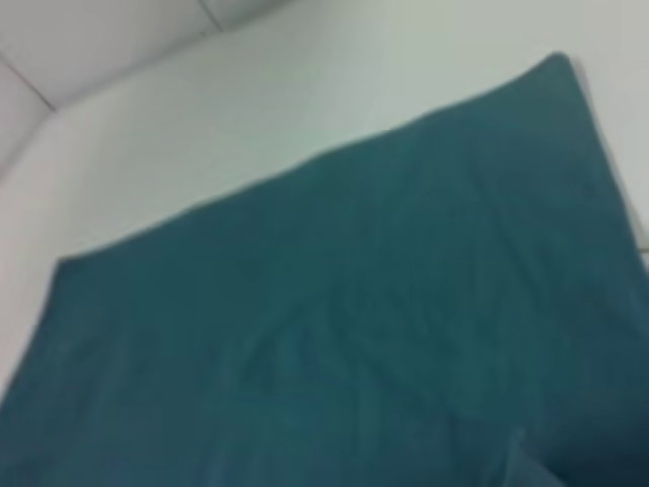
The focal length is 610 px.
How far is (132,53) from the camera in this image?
1.018 meters

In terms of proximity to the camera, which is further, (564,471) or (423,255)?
(423,255)

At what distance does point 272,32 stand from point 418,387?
65.2 cm

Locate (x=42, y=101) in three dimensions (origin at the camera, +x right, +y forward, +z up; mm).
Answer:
(-510, 1096, 254)

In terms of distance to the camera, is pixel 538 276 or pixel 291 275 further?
pixel 291 275

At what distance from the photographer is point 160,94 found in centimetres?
92.4

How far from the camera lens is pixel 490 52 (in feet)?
1.750

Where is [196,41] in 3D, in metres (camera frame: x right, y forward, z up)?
(-0.215, 0.989, 0.327)

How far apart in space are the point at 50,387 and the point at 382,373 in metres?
0.318

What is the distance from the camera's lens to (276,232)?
51.4 cm

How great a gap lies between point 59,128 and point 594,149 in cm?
94.0

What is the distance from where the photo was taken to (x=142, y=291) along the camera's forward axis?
559mm

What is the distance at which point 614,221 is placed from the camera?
34.7 cm

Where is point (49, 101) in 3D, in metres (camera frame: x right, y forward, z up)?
(-0.504, 1.110, 0.258)

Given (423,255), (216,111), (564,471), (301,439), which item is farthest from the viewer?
(216,111)

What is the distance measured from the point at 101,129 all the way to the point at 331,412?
0.745 m

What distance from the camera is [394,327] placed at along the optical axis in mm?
377

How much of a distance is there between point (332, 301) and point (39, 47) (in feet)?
2.802

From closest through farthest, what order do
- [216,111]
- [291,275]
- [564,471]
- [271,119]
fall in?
[564,471] < [291,275] < [271,119] < [216,111]

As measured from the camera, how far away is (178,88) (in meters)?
0.901

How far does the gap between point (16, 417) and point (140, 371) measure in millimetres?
129

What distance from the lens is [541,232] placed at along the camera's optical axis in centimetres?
36.9
